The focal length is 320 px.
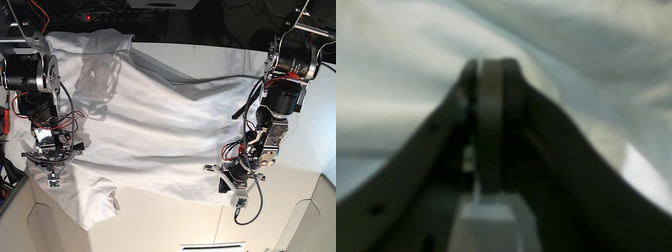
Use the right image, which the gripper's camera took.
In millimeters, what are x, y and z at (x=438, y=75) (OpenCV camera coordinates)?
(-24, -19, 114)

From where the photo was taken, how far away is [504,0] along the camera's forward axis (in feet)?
0.39

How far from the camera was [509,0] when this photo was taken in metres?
0.12

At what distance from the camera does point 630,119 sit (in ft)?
0.51

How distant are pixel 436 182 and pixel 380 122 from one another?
4.3 cm

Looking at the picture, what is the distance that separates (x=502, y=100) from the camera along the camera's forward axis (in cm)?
9.2

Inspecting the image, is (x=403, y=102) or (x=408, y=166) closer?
(x=408, y=166)

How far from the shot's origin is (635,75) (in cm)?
15.1

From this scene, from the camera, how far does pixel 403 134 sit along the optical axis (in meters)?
0.11

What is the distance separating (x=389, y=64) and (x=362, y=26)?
0.049 feet

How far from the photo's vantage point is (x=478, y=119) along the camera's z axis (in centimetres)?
9.1

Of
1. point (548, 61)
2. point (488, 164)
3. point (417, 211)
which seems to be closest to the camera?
point (417, 211)

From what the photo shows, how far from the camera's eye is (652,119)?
6.32 inches

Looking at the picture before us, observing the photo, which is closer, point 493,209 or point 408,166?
point 408,166

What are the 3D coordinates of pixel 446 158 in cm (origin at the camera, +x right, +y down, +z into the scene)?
(-1.5, 0.8, 8.2)

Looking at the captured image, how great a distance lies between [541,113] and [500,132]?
0.01m

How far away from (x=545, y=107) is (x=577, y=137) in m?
0.01

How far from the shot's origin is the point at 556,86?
137 mm

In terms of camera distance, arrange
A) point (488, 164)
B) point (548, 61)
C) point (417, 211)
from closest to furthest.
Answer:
point (417, 211), point (488, 164), point (548, 61)

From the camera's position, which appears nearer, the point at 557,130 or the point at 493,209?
the point at 557,130

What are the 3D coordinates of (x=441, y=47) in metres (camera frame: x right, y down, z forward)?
(-0.023, -0.029, 0.114)

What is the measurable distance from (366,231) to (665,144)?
0.510 ft

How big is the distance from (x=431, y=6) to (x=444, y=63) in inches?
0.83
